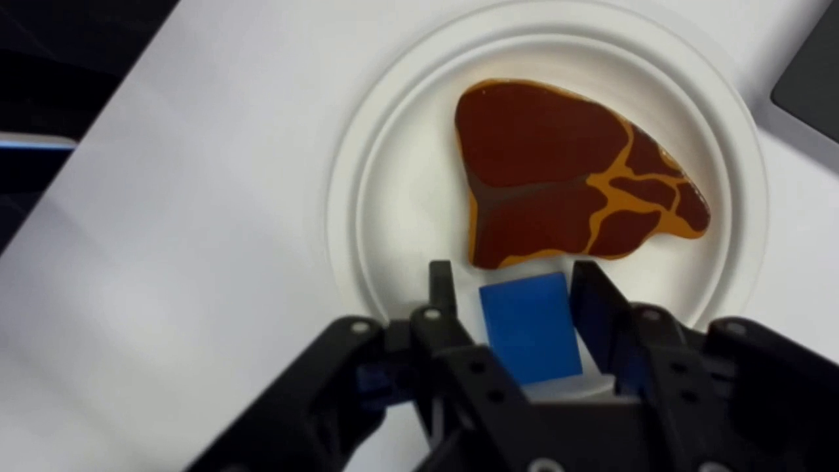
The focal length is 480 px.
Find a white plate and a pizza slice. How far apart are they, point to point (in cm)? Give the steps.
White plate: pixel (345, 196), depth ≈ 18.4 cm
Pizza slice: pixel (544, 177), depth ≈ 17.9 cm
Gap in the image plane ≈ 7.5 cm
Depth gap = 18.4 − 17.9 = 0.5 cm
Distance = √(gap in the image plane² + depth gap²) = √(7.5² + 0.5²) = 7.5 cm
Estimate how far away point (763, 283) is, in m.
0.188
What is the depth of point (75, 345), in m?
0.200
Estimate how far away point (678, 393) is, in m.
0.089
